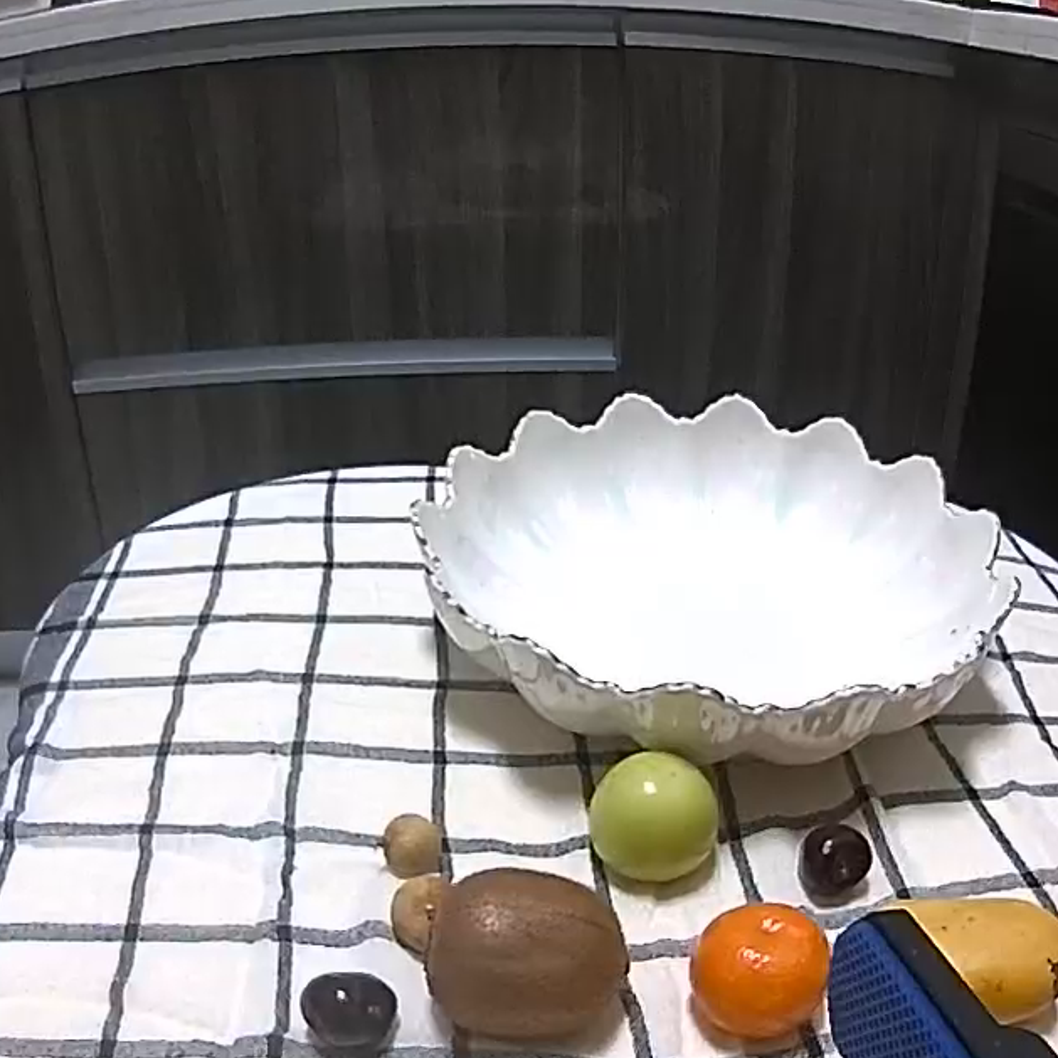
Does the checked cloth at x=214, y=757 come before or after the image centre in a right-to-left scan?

after

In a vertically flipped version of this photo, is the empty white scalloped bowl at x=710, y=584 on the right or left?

right

